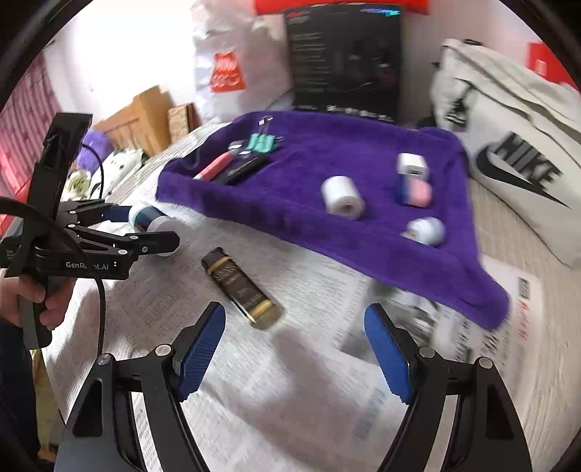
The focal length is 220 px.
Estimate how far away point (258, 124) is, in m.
0.332
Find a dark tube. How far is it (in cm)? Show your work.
Position in the image: (242, 289)
Opposite edges: (230, 299), (251, 278)
Size in the image = √((251 − 230)² + (299 − 278)²) = 30 px
Real size ≈ 2.2 cm
Distance = focal length × real size / size in the image = 220 × 2.2 / 30 = 16.1 cm
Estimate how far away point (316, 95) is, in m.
0.357
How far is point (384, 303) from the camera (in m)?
0.148
